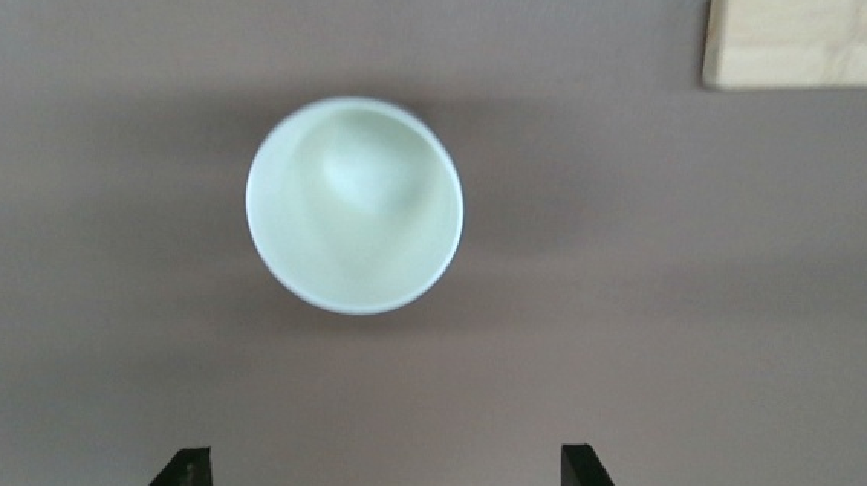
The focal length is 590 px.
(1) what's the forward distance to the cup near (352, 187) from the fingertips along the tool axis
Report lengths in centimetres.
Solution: 12.0
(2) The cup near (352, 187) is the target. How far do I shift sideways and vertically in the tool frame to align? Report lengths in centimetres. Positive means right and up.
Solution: -2.2, 7.1
